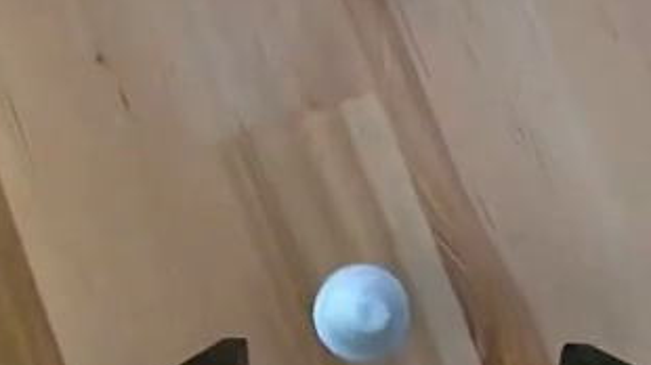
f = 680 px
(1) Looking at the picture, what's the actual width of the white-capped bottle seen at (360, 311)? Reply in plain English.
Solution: To grasp the white-capped bottle seen at (360, 311), the gripper must open about 0.7 in.
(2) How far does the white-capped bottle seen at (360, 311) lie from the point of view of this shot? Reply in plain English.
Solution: The camera sees the white-capped bottle seen at (360, 311) at a depth of 4.4 in.
